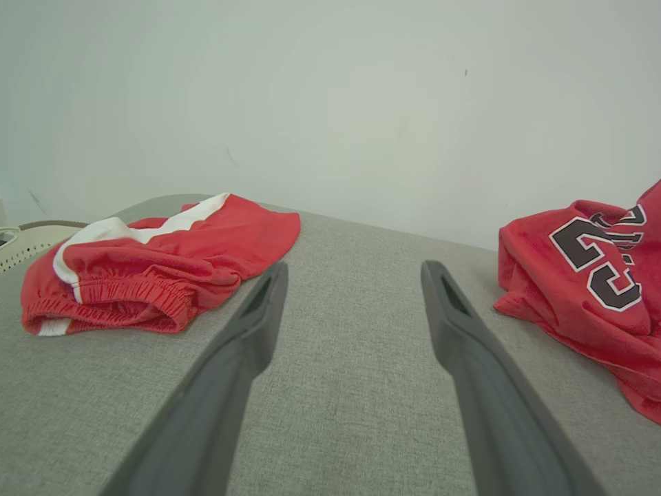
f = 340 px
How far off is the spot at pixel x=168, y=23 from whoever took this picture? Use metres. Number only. 0.551
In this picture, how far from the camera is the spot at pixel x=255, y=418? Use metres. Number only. 0.202
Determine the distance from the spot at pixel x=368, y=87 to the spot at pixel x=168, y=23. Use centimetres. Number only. 34.9
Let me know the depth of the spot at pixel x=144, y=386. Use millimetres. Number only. 212
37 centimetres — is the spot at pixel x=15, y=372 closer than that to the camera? Yes.
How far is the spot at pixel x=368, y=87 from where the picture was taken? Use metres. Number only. 0.553
